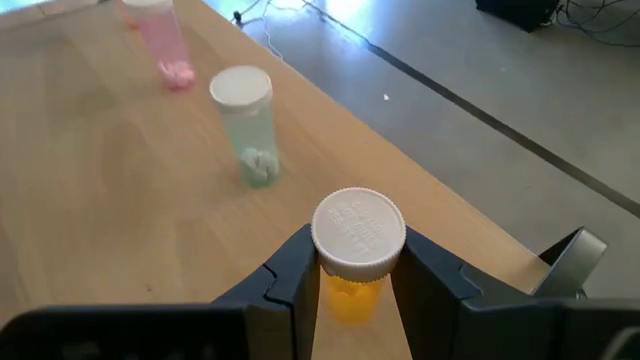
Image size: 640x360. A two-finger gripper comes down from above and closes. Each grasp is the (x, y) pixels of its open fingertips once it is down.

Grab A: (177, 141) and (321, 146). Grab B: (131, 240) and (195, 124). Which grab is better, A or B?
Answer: A

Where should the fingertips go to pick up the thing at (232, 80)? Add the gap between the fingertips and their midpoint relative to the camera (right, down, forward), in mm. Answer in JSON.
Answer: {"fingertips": [[201, 142], [298, 124]], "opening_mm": 49, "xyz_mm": [-38, -23, 163]}

